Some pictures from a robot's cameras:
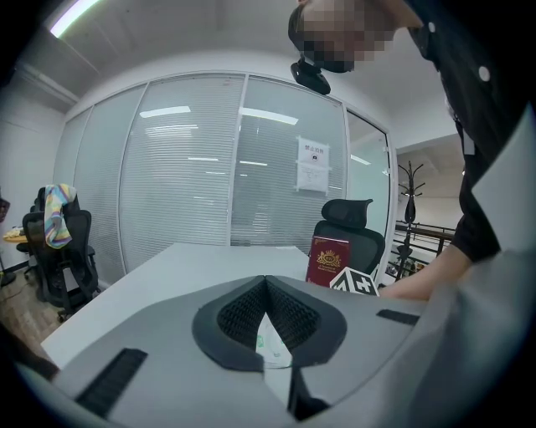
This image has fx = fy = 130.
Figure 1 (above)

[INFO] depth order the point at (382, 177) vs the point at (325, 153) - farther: point at (382, 177)
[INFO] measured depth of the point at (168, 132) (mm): 808
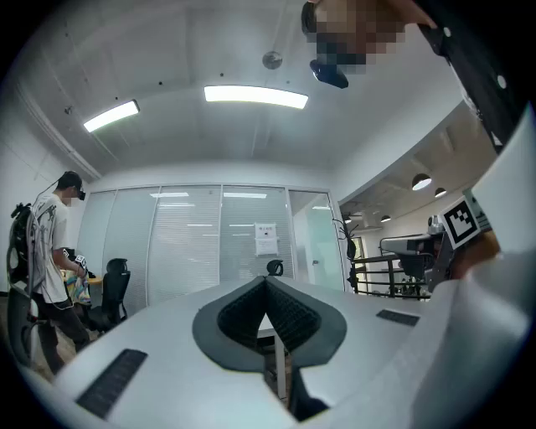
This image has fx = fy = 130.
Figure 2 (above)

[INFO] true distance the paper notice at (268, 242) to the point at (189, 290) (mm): 1312
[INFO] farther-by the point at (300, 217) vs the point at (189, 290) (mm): 729
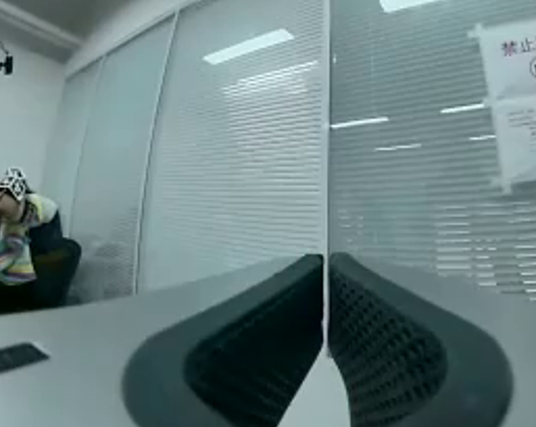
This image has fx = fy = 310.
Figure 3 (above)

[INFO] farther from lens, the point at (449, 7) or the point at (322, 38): point at (322, 38)
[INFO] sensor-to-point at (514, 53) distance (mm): 618
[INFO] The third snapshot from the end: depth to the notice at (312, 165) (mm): 1049
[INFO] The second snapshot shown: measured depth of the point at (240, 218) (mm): 1891
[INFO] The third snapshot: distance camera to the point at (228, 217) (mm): 1302
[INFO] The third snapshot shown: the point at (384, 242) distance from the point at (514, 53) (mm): 663
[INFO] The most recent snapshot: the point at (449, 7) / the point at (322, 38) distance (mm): 484
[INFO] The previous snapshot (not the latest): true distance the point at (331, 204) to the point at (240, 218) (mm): 1764
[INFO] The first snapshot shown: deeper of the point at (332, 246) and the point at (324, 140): point at (324, 140)
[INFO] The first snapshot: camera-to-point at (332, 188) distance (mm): 1117
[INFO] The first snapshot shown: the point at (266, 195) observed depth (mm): 1006
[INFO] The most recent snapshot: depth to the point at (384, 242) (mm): 895
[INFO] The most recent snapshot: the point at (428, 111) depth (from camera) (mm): 798
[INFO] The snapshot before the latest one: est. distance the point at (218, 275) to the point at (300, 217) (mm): 1555
